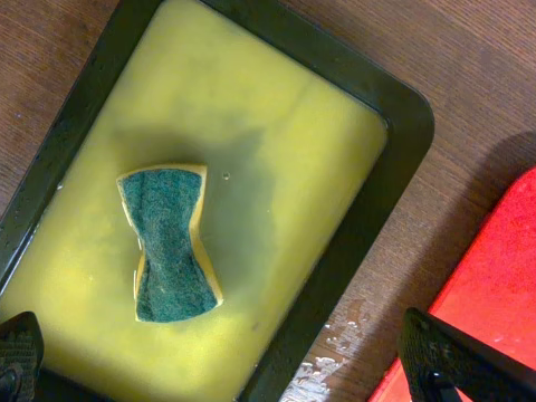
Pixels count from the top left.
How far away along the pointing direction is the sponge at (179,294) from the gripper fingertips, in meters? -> 0.098 meters
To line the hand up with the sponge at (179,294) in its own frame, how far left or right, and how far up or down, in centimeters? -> 2.6 centimeters left / 7.1 centimeters down
